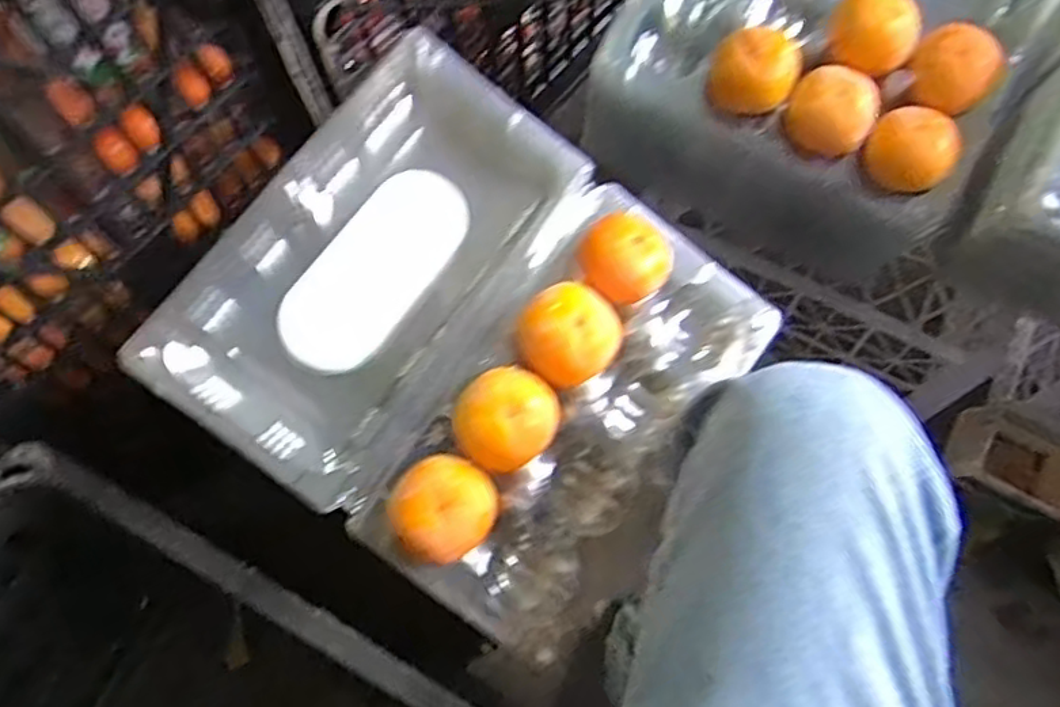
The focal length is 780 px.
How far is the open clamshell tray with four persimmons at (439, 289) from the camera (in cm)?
47.0
